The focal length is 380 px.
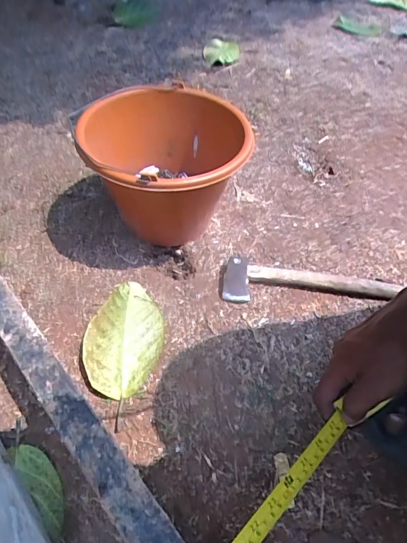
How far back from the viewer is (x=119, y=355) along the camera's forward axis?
0.49m

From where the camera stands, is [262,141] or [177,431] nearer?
[177,431]

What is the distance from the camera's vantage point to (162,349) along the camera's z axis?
1.678ft

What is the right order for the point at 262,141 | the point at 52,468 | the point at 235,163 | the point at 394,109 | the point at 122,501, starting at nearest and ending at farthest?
the point at 122,501
the point at 52,468
the point at 235,163
the point at 262,141
the point at 394,109

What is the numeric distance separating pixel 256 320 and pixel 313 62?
37.32 inches

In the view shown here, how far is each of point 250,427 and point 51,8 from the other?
4.971ft

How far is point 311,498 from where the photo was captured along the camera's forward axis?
1.323 feet

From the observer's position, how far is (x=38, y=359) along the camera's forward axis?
424 millimetres

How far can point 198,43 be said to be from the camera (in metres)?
1.20

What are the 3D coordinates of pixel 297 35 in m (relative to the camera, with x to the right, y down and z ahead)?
(0.319, -0.800, 1.296)

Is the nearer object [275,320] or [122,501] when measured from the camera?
[122,501]

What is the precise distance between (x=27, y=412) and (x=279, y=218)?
1.626 feet

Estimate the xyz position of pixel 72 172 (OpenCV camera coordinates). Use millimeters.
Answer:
(-257, -195, 748)

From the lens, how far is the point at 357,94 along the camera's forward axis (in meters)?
1.02

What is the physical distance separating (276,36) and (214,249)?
1.01 meters

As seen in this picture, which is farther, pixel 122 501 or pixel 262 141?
pixel 262 141

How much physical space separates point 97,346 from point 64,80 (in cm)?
82.7

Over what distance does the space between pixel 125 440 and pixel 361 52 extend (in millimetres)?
1301

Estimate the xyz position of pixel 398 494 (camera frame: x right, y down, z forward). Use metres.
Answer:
(0.207, 0.236, 0.404)

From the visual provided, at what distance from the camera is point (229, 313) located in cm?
54.8

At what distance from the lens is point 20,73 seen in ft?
3.29

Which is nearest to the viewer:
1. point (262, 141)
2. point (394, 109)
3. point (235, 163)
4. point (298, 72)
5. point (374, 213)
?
point (235, 163)

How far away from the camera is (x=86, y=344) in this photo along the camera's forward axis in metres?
0.50
